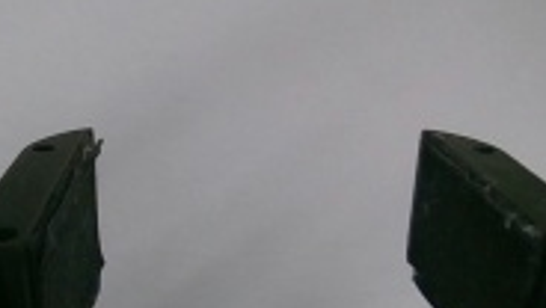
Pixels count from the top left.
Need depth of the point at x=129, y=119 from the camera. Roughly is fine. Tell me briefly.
Around 19 centimetres.
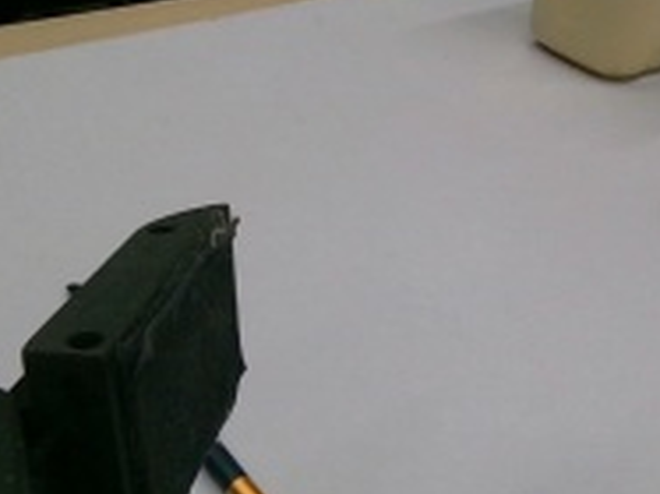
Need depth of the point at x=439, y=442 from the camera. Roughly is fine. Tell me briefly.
Around 23 centimetres.
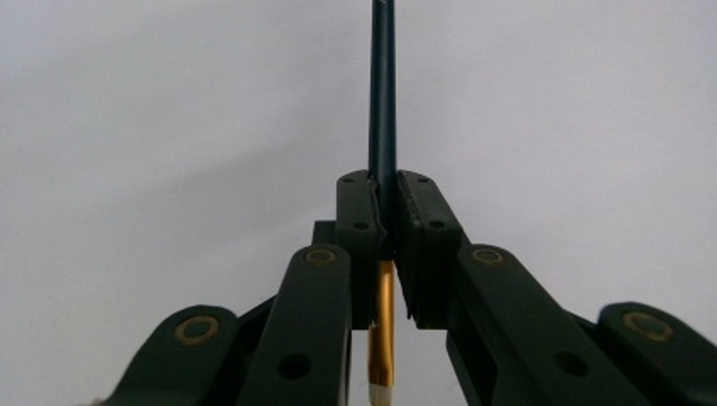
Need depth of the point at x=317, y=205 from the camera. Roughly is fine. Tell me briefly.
Around 16 centimetres.
